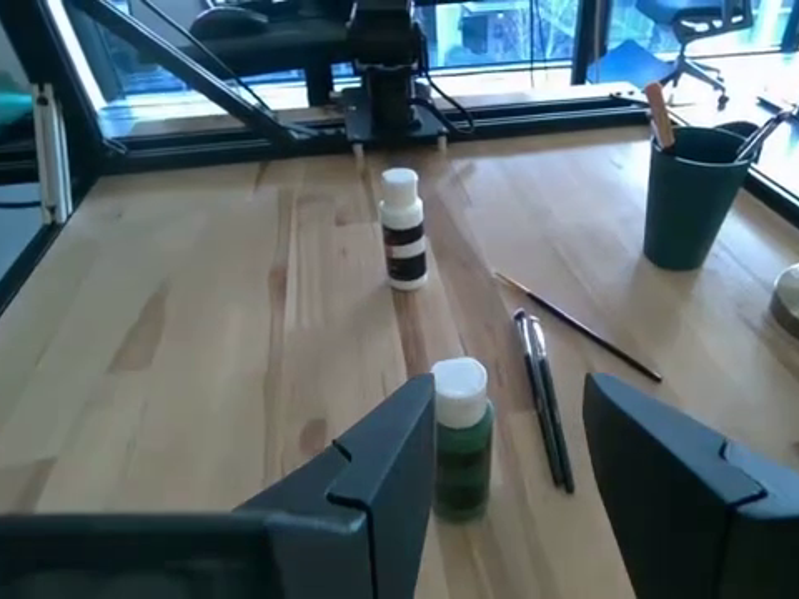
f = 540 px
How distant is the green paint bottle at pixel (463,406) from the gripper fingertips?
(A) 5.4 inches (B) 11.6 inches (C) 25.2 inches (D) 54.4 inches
A
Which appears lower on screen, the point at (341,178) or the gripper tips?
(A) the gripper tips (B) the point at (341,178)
A
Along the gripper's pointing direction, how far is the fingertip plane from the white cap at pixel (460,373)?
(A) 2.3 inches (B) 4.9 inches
B
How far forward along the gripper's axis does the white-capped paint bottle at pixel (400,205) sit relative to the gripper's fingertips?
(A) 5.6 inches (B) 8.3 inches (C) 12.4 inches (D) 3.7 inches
C
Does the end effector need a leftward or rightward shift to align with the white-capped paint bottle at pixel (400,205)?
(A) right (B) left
B
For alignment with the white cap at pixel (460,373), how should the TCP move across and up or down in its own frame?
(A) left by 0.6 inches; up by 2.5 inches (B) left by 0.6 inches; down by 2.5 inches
B
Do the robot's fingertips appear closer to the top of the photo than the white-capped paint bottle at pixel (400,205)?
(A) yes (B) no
B
